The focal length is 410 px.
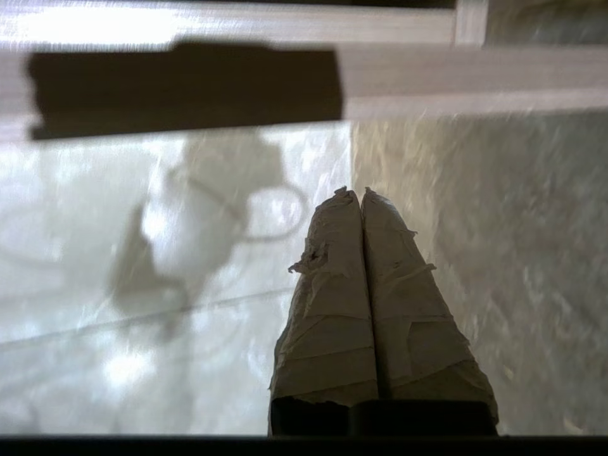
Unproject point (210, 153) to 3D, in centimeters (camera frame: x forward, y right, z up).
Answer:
(51.0, -11.3, 9.1)

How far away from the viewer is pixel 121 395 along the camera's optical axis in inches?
21.92

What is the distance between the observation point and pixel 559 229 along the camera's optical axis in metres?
0.291

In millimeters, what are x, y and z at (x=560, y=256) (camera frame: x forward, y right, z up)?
(294, 191, -21)

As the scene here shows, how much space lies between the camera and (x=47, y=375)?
0.514m

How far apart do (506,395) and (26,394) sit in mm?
546

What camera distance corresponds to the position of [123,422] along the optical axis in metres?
0.572

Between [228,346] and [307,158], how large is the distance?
28.8 cm

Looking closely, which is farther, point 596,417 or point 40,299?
point 40,299

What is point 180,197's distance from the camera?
1.666ft

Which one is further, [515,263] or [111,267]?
[111,267]

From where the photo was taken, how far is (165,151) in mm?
486

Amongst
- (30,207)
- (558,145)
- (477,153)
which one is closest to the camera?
(558,145)

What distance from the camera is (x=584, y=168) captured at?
0.266 meters

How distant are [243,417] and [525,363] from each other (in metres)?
0.451

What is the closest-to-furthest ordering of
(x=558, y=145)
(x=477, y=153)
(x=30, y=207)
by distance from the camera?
(x=558, y=145), (x=477, y=153), (x=30, y=207)

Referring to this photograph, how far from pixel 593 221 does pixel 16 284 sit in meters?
0.562

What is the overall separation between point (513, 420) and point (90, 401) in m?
0.504

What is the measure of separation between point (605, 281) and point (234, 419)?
55.1 centimetres

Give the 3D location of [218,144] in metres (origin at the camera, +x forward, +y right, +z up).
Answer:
(0.514, -0.104, 0.103)

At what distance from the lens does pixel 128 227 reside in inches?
19.57

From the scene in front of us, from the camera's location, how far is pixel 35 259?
1.553 ft

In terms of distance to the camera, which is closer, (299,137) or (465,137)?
(465,137)
